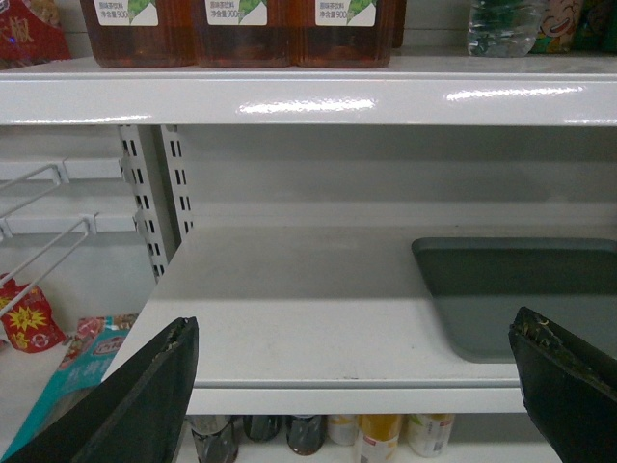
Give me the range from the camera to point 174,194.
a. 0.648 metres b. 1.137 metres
a
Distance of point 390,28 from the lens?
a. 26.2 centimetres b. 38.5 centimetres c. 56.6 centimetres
a
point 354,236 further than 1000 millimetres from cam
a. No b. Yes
a
